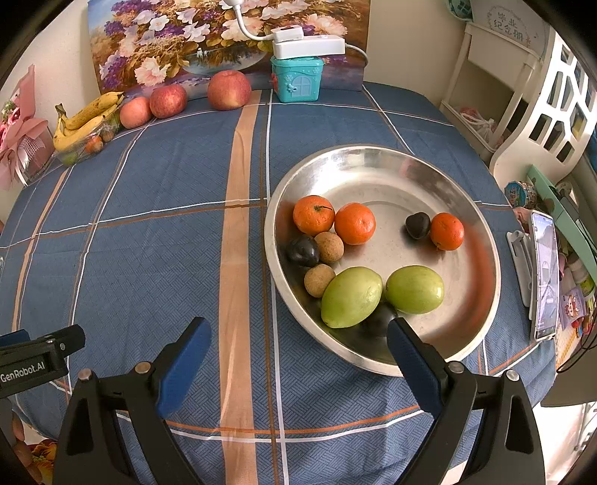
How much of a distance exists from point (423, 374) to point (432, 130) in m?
0.430

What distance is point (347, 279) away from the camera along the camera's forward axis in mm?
158

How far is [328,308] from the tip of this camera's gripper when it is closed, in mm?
31

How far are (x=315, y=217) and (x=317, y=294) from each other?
6.3 cm

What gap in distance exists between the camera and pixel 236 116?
0.305 meters

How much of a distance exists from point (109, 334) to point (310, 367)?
0.193m

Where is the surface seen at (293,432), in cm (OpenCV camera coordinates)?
(-0.3, 12.8, 13.1)

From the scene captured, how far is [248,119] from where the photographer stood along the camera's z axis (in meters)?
0.296

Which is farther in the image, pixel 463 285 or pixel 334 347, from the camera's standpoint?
pixel 463 285

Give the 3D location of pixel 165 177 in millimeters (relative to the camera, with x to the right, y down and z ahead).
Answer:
(-170, -101, 246)

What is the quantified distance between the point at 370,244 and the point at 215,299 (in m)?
0.148

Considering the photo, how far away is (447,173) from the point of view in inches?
10.53

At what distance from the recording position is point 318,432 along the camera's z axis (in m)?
0.130

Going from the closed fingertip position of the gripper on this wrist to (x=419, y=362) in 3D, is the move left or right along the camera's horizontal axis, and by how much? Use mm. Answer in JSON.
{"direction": "right", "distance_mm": 45}

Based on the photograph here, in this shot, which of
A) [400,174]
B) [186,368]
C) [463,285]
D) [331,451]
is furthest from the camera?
[400,174]

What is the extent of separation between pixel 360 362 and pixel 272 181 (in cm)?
19.6

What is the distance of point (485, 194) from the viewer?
25.7 cm

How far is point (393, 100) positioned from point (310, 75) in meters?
0.201

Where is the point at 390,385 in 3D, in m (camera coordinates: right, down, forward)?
(0.071, 0.099, 0.145)

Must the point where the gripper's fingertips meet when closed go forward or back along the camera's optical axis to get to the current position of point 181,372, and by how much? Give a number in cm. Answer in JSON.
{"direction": "back", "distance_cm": 5.8}

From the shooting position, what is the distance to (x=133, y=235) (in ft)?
0.681

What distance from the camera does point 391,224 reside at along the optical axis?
221mm

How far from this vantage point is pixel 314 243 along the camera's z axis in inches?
6.90

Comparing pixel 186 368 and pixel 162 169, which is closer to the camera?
pixel 186 368

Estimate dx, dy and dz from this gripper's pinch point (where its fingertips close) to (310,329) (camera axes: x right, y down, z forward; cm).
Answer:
(0.7, 1.0, 1.2)

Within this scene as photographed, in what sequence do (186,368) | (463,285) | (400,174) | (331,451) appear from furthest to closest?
(400,174)
(463,285)
(331,451)
(186,368)

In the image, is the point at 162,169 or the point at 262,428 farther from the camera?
the point at 162,169
